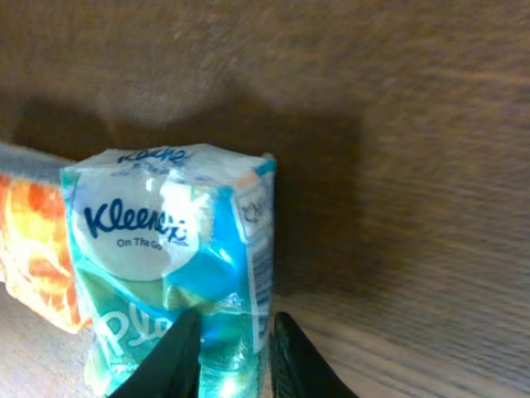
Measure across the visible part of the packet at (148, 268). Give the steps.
Real span ~ 4.9 cm
Endpoints: (74, 267), (271, 271)
Span in pixels = sqrt((271 - 74)**2 + (271 - 267)**2) = 197 px
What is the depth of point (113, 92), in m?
0.124
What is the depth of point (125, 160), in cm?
9.0
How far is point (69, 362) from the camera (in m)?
0.182
